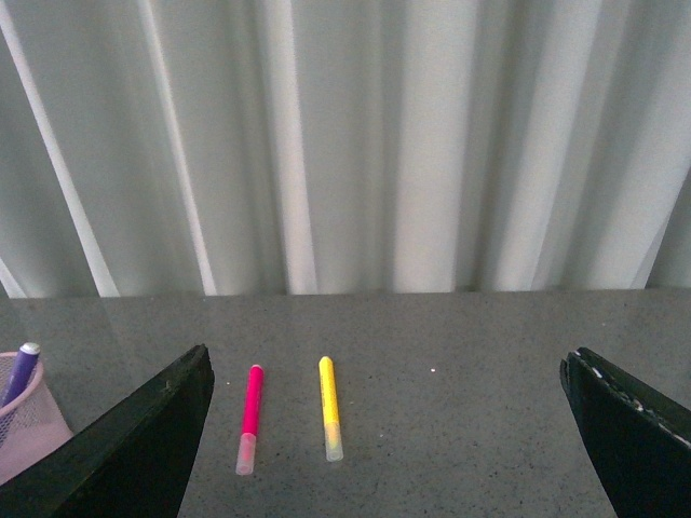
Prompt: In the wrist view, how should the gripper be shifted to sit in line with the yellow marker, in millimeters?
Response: Left 26 mm, down 282 mm.

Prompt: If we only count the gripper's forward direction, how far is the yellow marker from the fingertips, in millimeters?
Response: 238 mm.

